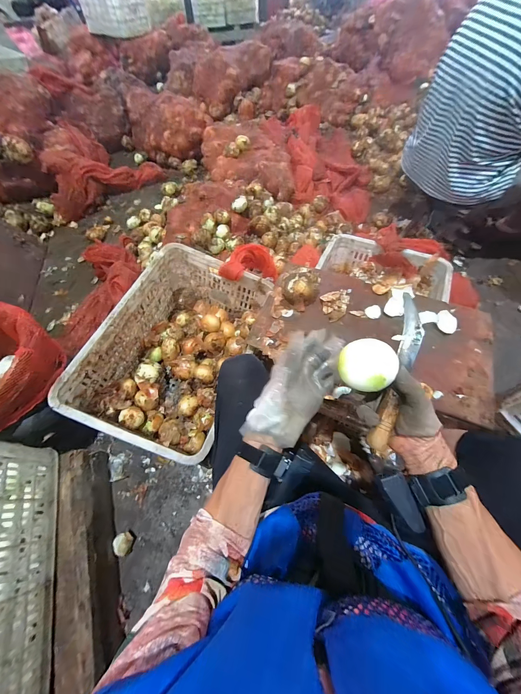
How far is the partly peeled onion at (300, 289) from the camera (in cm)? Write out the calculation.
Opposite edges: (300, 268), (300, 310)
Physical span ≈ 10.9 cm
Span in pixels = 310 − 268 = 42 px
Focal length ≈ 260 px
Distance from the camera = focal length × physical span / span in pixels = 260 × 10.9 / 42 = 67.5 cm
